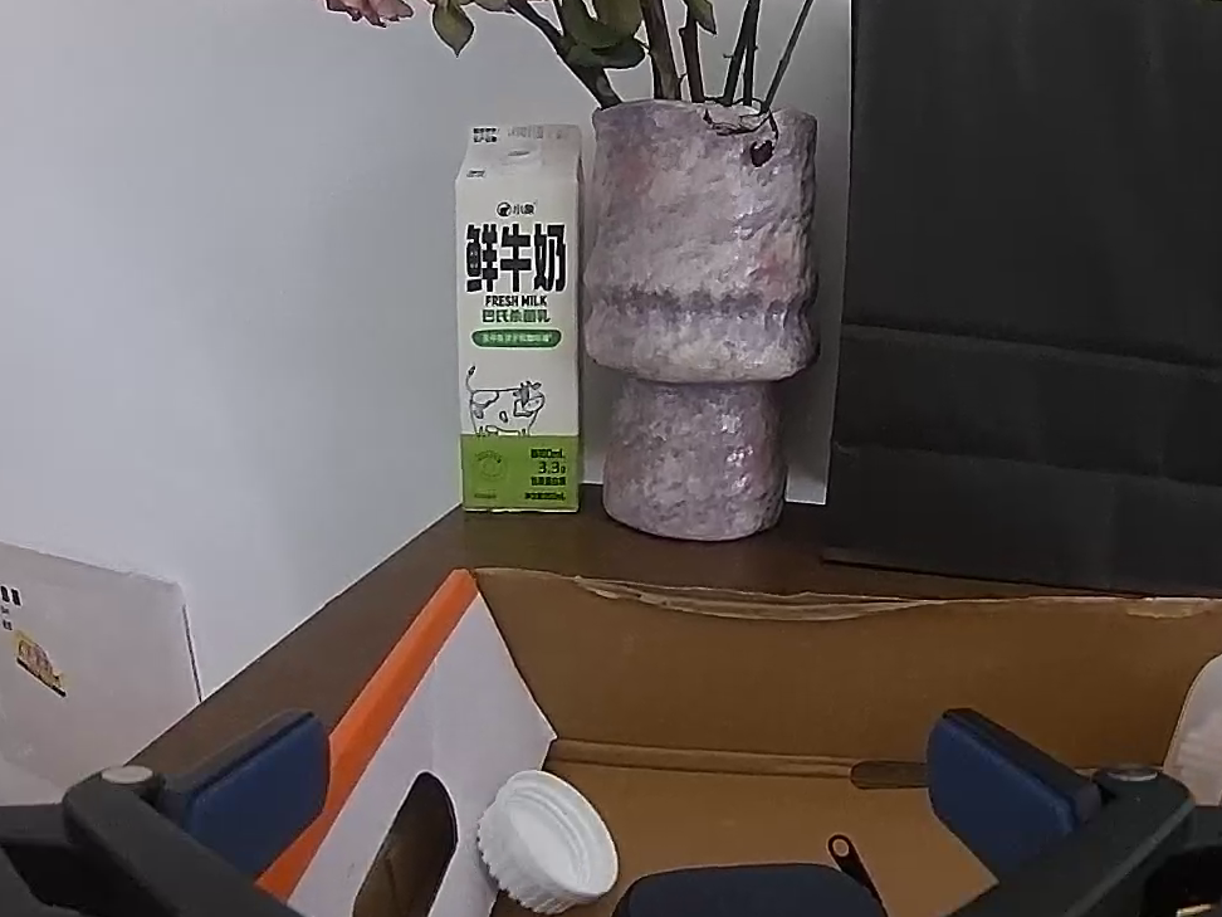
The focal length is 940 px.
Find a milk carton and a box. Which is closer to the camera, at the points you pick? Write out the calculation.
Milk carton: at (522, 175), depth ≈ 51.8 cm
Box: at (724, 725), depth ≈ 31.4 cm
Comparison: 31.4 < 51.8
Closer to the camera: box
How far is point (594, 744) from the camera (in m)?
0.32
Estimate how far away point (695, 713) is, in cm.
31.4
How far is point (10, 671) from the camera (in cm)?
93.9
